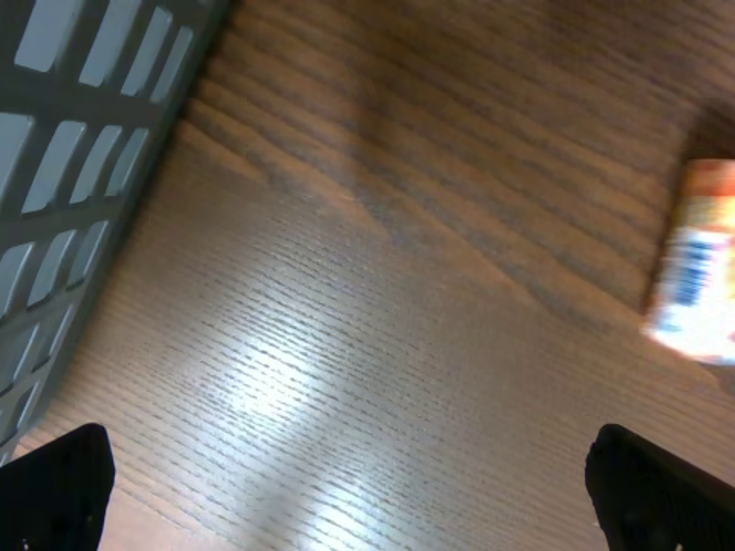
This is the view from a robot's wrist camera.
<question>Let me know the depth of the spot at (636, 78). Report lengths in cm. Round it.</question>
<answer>20 centimeters</answer>
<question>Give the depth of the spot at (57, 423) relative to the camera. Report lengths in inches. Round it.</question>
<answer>10 inches</answer>
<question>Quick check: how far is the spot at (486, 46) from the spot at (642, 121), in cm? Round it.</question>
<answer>7 centimeters</answer>
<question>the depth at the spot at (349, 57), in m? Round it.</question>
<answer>0.21 meters</answer>
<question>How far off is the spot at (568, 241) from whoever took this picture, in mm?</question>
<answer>217 millimeters</answer>
